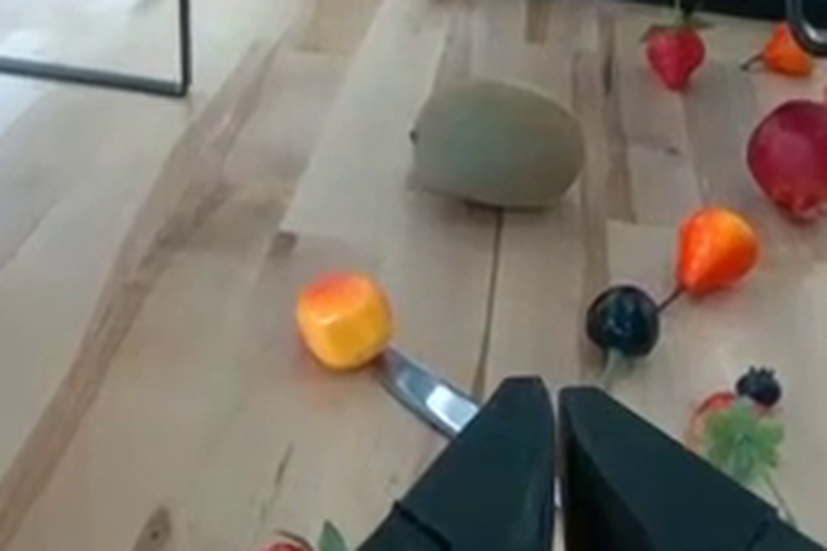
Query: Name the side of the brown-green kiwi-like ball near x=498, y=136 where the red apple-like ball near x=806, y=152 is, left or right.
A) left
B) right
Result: B)
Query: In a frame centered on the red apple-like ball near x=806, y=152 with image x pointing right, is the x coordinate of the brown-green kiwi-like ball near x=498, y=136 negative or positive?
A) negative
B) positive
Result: A)
